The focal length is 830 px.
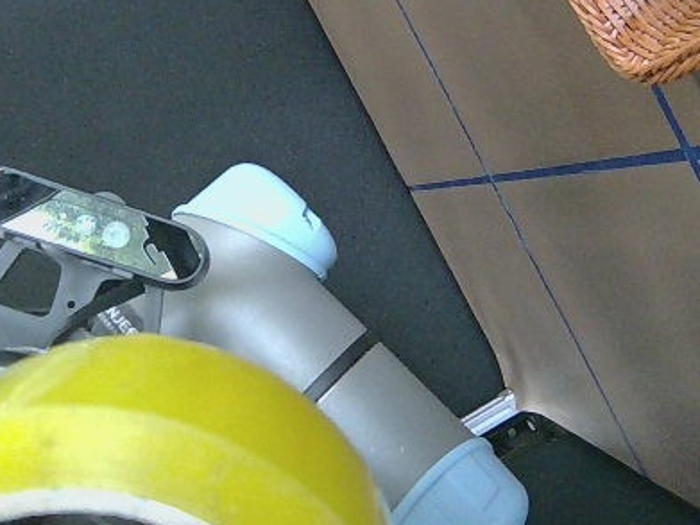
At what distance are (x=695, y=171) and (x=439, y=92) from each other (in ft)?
1.445

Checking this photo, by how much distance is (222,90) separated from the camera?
1.342 meters

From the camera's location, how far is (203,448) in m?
0.104

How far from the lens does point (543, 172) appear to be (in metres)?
0.834

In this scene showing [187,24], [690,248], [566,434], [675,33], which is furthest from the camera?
[187,24]

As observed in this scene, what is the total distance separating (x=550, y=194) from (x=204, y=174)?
0.672 m

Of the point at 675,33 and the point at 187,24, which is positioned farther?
the point at 187,24

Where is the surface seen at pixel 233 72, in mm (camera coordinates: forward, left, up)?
(1343, 192, 314)

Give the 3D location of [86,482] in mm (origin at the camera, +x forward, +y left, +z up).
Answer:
(99, 31, -26)

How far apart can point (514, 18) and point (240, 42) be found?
726 millimetres

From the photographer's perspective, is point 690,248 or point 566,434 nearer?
point 690,248

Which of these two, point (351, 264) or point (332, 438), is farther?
point (351, 264)

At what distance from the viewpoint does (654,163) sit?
63.5 cm

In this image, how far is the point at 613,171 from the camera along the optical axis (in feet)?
2.293

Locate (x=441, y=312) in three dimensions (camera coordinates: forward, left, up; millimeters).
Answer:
(1413, -152, -83)

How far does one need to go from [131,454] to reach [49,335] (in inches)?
8.74

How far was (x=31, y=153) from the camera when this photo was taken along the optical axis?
1303mm

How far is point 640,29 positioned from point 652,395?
0.519 metres

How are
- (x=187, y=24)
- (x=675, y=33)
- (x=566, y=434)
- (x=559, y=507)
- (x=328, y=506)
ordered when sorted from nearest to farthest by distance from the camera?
1. (x=328, y=506)
2. (x=675, y=33)
3. (x=559, y=507)
4. (x=566, y=434)
5. (x=187, y=24)

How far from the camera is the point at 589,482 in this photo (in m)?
1.074

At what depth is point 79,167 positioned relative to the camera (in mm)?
1316

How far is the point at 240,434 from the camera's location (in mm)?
107

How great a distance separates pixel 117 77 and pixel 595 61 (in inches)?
35.57
